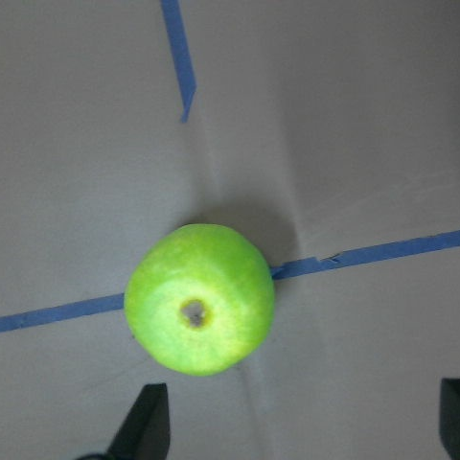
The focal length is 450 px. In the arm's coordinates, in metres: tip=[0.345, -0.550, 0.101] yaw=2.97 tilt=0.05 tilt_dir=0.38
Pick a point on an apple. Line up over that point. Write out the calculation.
Apple: pixel (199, 297)
Where the gripper would land: (296, 297)
Offset right in the picture ≈ -0.047 m
Offset up in the picture ≈ 0.019 m
Picture right, in the arm's axes = (cos(yaw), sin(yaw)) = (cos(2.97), sin(2.97)) = (-0.985, 0.171)
Picture up, in the arm's axes = (-sin(yaw), cos(yaw)) = (-0.171, -0.985)
Move = offset right · picture right + offset up · picture up = -0.047 · (-0.985, 0.171) + 0.019 · (-0.171, -0.985) = (0.043, -0.027) m
Target = tip + move = (0.345, -0.550) + (0.043, -0.027) = (0.388, -0.577) m
Length of the move = √(0.043² + (-0.027)²) = 0.051 m
Already lined up (within 0.02 m)? 0.051 ≥ 0.02, so no
